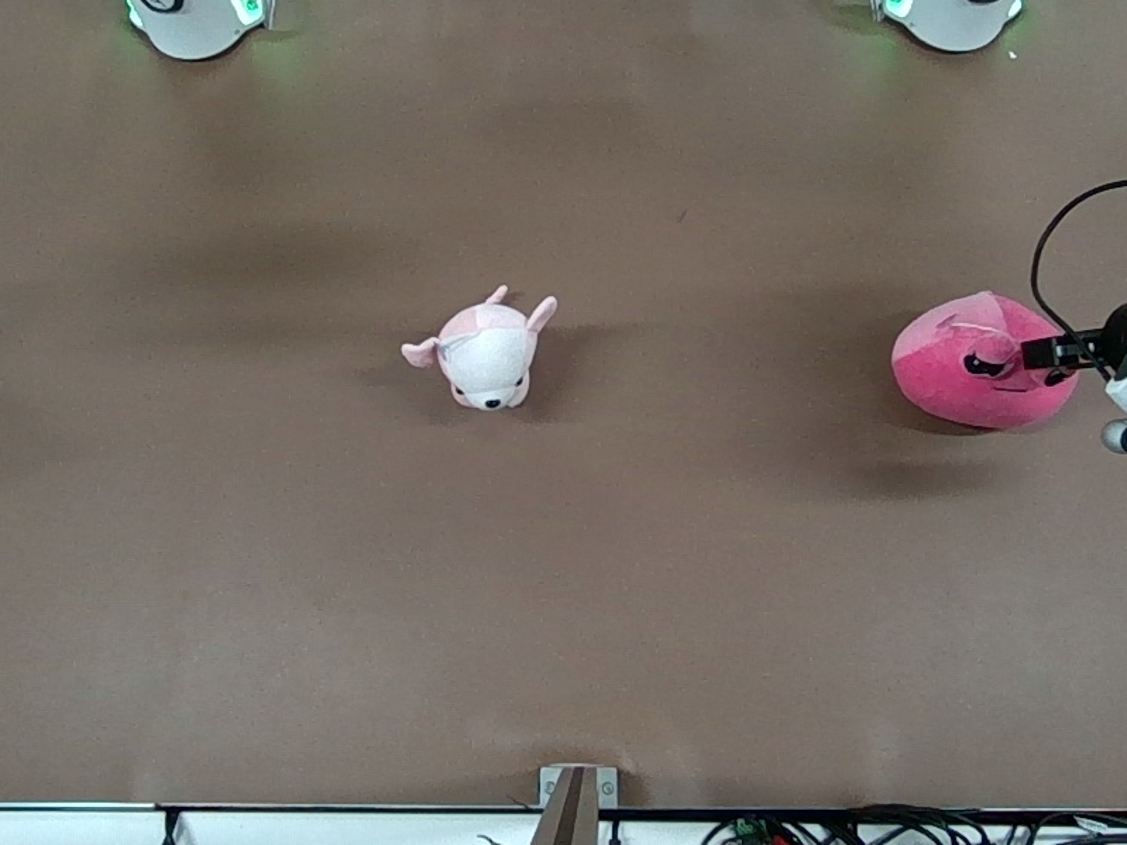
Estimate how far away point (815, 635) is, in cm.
101.4
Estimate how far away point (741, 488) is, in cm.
106.7
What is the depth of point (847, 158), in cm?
122.2
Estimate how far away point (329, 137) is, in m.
1.245
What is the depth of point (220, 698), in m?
1.000
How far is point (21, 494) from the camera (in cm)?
108.3
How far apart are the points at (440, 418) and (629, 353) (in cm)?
24.1
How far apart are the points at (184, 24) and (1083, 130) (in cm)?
120.2
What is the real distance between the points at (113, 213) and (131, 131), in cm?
12.3
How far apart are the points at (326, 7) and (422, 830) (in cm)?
106.4
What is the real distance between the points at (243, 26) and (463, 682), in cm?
92.2
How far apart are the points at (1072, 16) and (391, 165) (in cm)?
96.6
